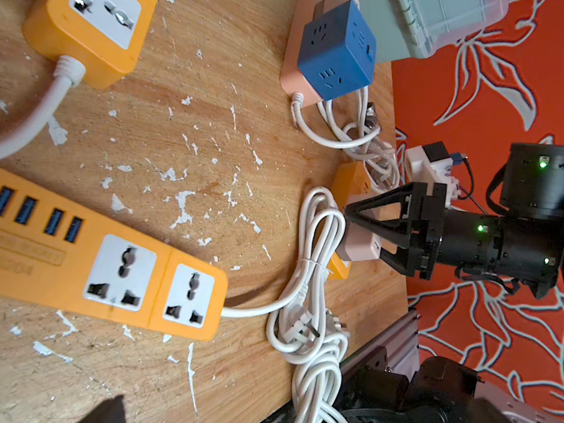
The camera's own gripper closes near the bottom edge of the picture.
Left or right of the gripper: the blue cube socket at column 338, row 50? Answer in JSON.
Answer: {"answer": "right"}
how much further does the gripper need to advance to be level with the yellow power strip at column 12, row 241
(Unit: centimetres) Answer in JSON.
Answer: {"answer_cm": 7.8}
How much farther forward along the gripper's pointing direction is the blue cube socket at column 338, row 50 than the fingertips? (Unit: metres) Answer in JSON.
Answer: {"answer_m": 0.299}
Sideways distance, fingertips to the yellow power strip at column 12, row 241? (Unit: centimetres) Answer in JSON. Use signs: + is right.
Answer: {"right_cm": -13.2}
